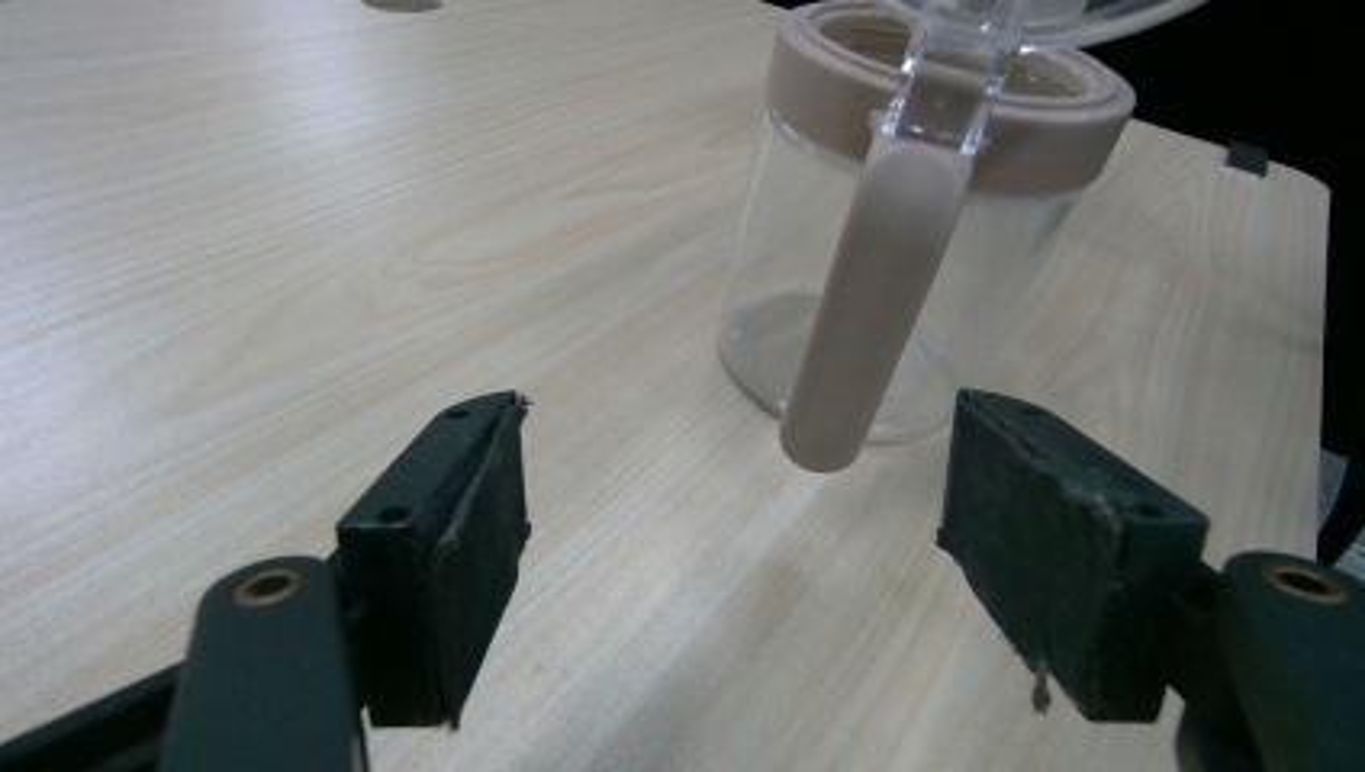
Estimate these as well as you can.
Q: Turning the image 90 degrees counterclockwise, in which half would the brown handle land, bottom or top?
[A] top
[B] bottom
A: A
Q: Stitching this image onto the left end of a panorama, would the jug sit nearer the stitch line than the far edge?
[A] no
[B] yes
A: B
